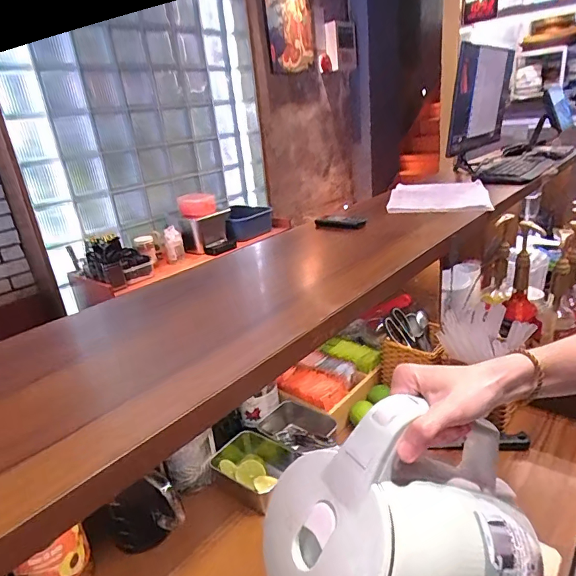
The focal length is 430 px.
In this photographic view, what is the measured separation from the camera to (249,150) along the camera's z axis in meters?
2.71

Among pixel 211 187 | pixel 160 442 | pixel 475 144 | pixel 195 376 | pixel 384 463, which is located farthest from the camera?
pixel 211 187

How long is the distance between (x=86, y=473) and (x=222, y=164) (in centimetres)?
229.4

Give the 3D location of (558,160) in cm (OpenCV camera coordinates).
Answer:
(97.7, -46.2, 155.9)

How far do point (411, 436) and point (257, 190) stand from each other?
102.76 inches

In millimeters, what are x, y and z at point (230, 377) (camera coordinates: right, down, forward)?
(-63, 98, 472)

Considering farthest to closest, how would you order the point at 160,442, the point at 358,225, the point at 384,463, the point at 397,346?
1. the point at 358,225
2. the point at 397,346
3. the point at 160,442
4. the point at 384,463

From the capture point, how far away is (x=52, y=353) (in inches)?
21.87

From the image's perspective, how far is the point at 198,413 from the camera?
43.6 centimetres

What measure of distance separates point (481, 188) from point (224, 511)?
997mm

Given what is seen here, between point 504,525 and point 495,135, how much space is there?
1560 millimetres

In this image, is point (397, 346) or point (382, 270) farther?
point (397, 346)

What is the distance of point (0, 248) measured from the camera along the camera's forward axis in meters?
2.04

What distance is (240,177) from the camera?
2.65 m

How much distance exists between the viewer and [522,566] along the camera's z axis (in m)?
0.41

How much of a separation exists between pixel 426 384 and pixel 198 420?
226 millimetres

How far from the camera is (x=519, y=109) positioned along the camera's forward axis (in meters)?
2.42

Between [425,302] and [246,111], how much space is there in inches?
79.58

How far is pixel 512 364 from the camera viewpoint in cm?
37.5

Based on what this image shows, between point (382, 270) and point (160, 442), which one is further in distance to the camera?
point (382, 270)

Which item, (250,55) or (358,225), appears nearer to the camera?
(358,225)

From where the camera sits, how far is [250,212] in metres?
2.39

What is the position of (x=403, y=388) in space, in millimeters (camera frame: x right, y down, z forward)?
(101, 87, 377)
